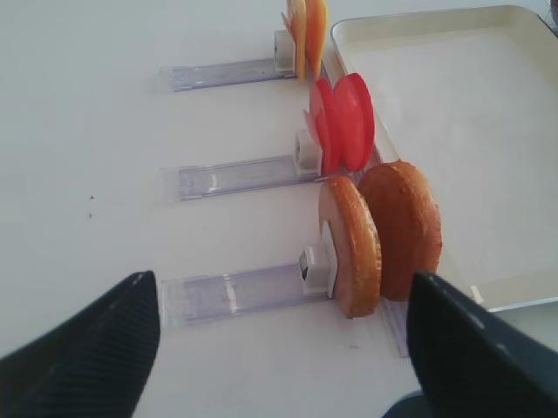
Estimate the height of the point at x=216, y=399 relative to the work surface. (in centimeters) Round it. About 0 cm.
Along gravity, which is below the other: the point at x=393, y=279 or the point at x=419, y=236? The point at x=393, y=279.
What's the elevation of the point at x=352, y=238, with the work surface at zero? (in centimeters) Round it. About 10 cm.
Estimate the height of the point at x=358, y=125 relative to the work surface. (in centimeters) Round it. About 7 cm.
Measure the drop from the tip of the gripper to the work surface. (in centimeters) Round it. About 20 cm.
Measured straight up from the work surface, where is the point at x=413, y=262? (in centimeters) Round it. About 7 cm.
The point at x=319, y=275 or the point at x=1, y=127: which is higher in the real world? The point at x=319, y=275.
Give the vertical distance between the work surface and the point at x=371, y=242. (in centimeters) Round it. About 10 cm.
